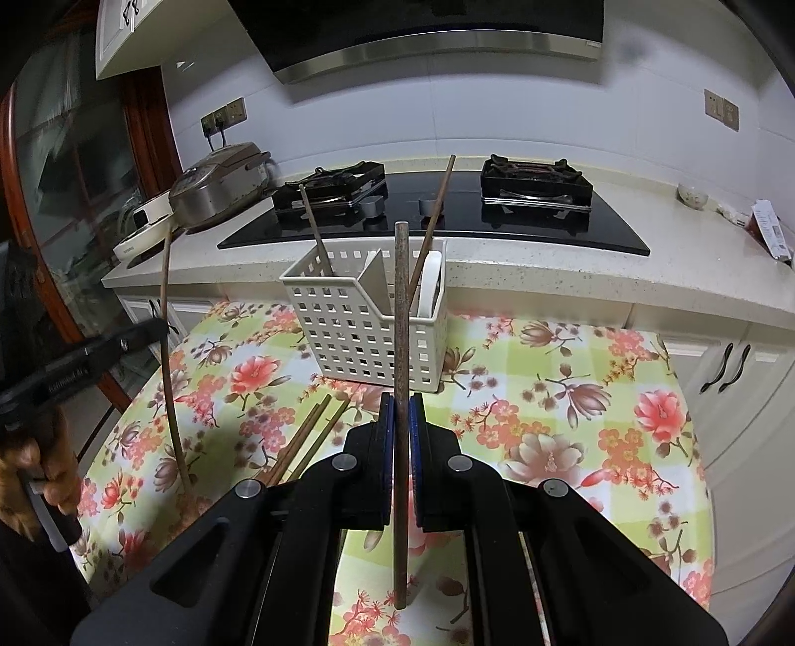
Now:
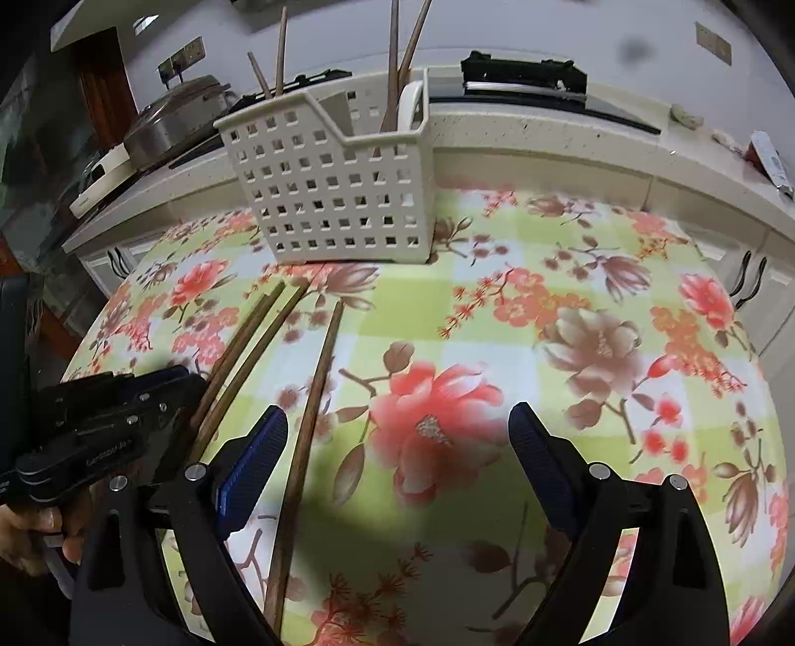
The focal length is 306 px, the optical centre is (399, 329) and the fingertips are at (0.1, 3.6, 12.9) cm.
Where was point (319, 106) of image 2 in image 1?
[364, 292]
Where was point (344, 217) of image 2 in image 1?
[378, 360]
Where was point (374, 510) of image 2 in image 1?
[388, 555]
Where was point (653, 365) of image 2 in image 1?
[587, 477]
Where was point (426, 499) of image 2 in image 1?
[418, 551]
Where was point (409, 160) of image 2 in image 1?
[427, 335]
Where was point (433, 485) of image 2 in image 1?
[423, 544]
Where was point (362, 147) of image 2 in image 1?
[394, 323]
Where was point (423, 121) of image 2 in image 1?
[438, 301]
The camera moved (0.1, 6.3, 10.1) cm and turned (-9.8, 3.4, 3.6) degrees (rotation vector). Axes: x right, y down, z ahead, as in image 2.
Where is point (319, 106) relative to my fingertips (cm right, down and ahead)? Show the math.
Same point in image 1: (364, 292)
Lens distortion: too large to triangulate
Depth ~ 14.6 cm
Right of the camera ~ -4.9 cm
Down from the camera ~ -13.6 cm
Offset = (right, down, depth) - fingertips = (-4.9, -13.6, 14.6) - (0.1, 3.6, 12.9) = (-5.0, -17.2, 1.7) cm
Between the fingers? no
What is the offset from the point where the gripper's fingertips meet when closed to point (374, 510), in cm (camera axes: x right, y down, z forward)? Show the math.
Same point in image 1: (388, 555)
Lens distortion: too large to triangulate
Depth ~ 12.8 cm
Right of the camera ~ -1.2 cm
Down from the camera ~ 8.7 cm
Offset = (right, down, depth) - fingertips = (-1.2, 8.7, 12.8) - (0.1, 3.6, 12.9) = (-1.3, 5.1, -0.1) cm
Between the fingers? no
